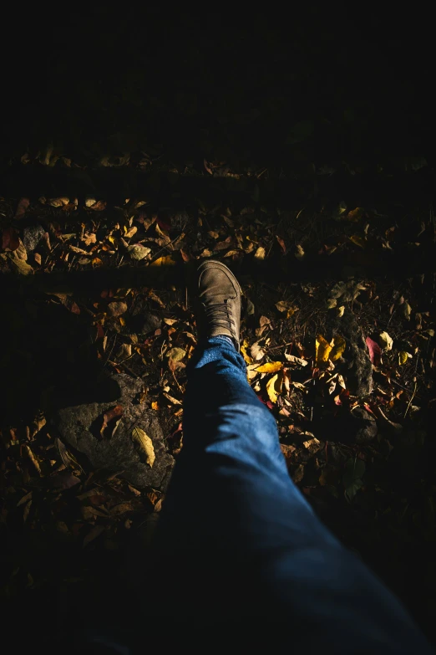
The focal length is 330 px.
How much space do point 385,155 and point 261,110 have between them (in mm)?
954

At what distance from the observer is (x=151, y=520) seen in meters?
1.91

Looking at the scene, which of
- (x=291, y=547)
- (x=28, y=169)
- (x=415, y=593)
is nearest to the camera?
(x=291, y=547)

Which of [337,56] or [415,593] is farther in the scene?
[337,56]

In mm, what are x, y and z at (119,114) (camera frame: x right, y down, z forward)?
(-696, -1497, 2303)

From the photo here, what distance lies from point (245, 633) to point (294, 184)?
2.36 metres

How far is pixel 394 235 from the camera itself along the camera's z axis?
2.31 meters

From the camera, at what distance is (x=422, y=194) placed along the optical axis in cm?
236

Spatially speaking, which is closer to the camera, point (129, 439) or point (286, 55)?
point (129, 439)

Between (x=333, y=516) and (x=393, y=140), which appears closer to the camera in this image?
(x=333, y=516)

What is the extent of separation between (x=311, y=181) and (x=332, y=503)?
212 cm

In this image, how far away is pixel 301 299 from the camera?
7.27ft

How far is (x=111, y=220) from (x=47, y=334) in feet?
2.81

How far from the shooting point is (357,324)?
220 centimetres

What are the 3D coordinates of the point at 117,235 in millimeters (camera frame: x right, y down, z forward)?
(-676, -617, 2199)

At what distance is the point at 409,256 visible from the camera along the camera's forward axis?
230 centimetres

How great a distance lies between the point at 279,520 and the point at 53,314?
180 centimetres

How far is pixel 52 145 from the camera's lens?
2.24 m

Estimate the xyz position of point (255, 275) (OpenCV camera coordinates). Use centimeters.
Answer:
(25, -36, 225)

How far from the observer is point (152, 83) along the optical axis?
2.35m

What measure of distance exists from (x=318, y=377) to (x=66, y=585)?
1.85 metres

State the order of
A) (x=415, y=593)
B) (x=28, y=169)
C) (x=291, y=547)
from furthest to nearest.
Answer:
(x=28, y=169), (x=415, y=593), (x=291, y=547)

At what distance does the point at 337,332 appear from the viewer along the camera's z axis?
2.17 m
